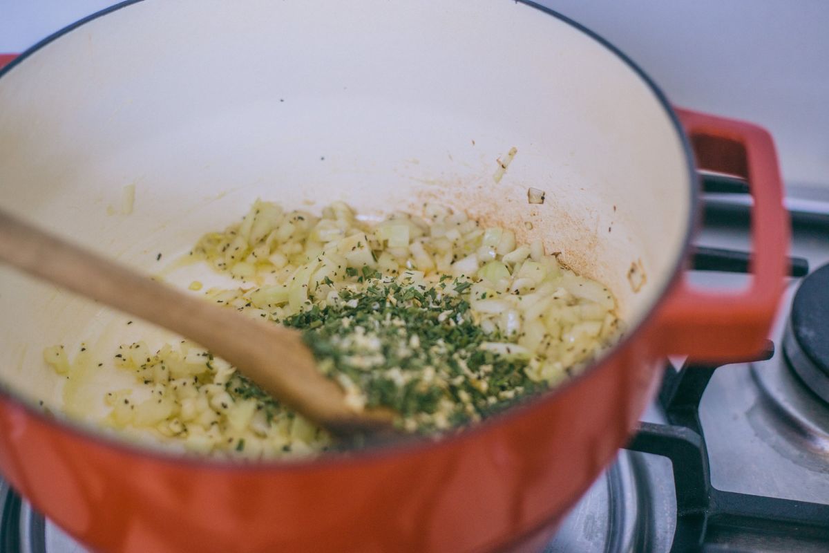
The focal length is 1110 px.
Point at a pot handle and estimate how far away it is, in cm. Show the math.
Location: (769, 248)
Opposite edges: (720, 360), (747, 124)
Apparent size = sqrt((747 - 720)^2 + (360 - 124)^2) = 238 px
Actual size: about 7.7 cm
Distance from the camera = focal length * actual size / apparent size = 1110 * 7.7 / 238 = 35.9 cm
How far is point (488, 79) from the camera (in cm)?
49.2
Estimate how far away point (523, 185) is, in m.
0.51
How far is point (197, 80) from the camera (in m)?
0.50
